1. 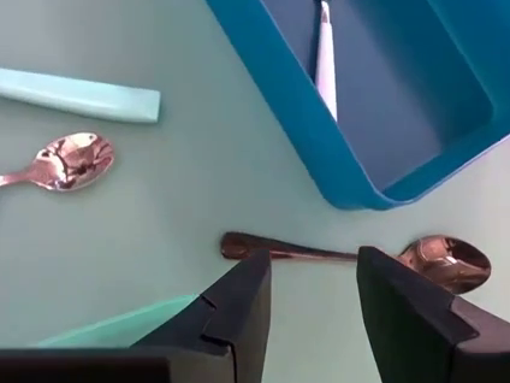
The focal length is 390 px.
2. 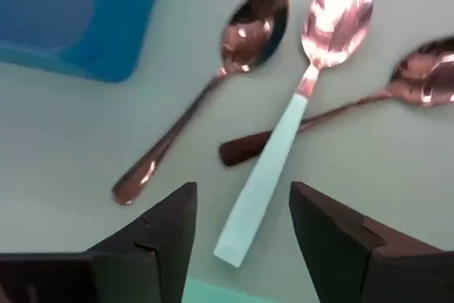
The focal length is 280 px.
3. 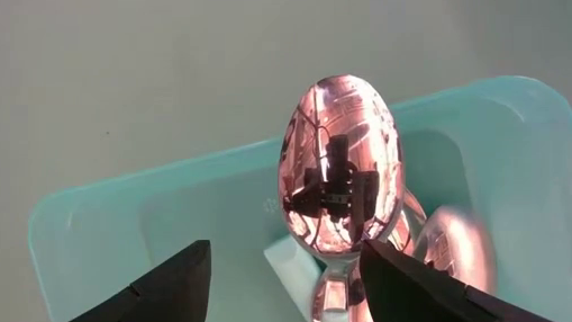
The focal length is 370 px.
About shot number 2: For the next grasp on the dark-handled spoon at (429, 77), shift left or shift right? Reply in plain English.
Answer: Looks like right.
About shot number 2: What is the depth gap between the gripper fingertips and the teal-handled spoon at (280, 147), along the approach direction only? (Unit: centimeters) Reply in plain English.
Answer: 7 cm in the pointing direction.
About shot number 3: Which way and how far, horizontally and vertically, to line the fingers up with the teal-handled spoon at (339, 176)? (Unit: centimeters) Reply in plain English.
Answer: Move 1 cm to the right and 2 cm up.
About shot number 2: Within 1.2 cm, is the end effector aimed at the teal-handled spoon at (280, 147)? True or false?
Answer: False.
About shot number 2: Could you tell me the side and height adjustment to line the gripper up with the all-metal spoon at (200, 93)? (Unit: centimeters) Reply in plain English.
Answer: 3 cm to the left and 3 cm up, roughly.
